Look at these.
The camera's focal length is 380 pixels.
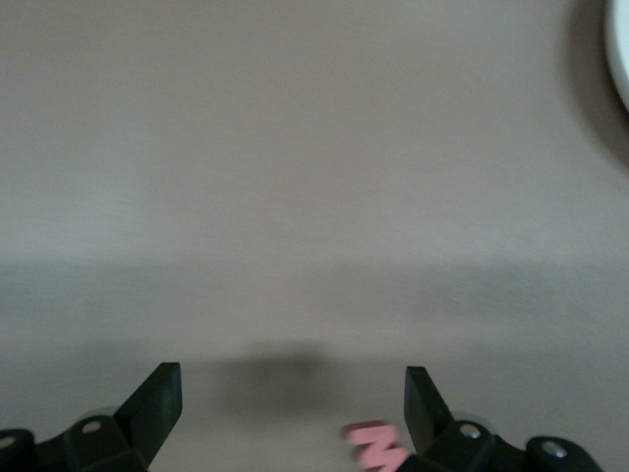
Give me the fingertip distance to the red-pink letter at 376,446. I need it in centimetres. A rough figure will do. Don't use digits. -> eight centimetres
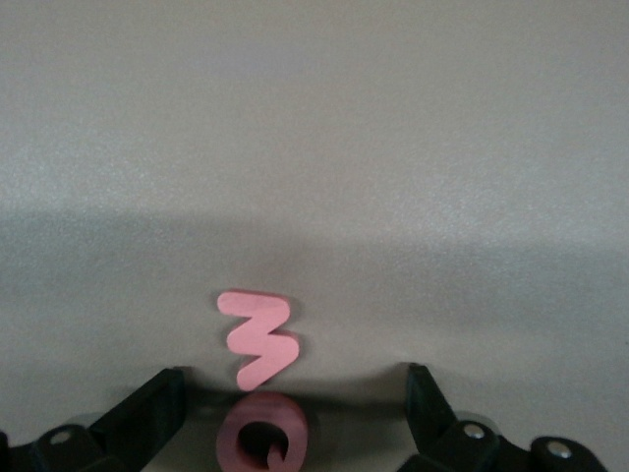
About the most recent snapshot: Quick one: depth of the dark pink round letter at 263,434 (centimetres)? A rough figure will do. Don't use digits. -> fourteen centimetres
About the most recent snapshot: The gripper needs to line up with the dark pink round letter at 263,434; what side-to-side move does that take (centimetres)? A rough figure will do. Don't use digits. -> one centimetre to the left
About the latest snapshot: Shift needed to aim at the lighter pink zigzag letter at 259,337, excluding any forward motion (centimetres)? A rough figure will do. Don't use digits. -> one centimetre to the left; three centimetres up
